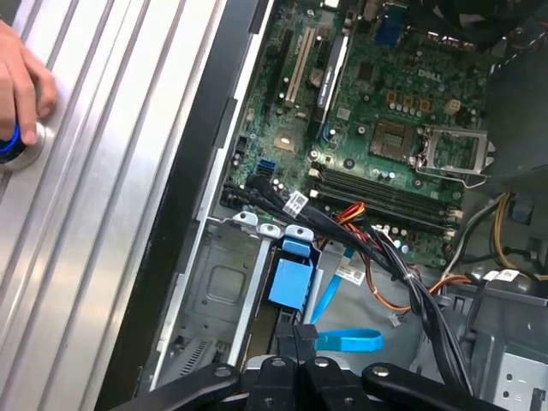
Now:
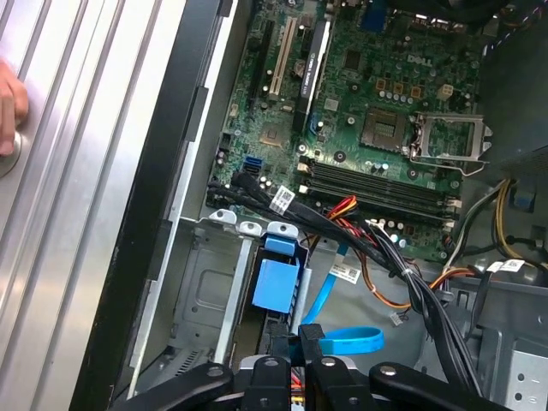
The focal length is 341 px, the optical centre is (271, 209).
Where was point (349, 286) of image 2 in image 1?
[353, 287]
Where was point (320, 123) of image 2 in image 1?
[332, 131]
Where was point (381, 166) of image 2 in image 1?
[388, 175]
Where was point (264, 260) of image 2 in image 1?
[281, 260]
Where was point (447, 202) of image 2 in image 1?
[449, 212]
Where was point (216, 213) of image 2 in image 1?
[239, 215]
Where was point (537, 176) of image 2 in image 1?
[535, 192]
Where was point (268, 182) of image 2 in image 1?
[280, 185]
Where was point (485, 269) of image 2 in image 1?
[482, 277]
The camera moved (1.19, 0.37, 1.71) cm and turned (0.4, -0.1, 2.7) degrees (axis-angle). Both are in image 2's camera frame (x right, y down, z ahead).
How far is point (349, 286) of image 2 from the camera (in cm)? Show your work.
Match in image 1: (353, 287)
Lens distortion: small
Without the rotation = (353, 287) rotated by (-0.4, 0.1, -2.7) degrees = (357, 286)
Parallax in x = 357 - 349 = 8 px, too small to triangulate
Estimated depth ≈ 34.1 cm
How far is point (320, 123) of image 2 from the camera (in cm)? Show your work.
Match in image 1: (332, 131)
Lens distortion: small
Without the rotation = (332, 131) rotated by (-0.4, 0.1, -2.7) degrees = (329, 131)
Parallax in x = 329 - 320 = 9 px, too small to triangulate
Estimated depth ≈ 33.2 cm
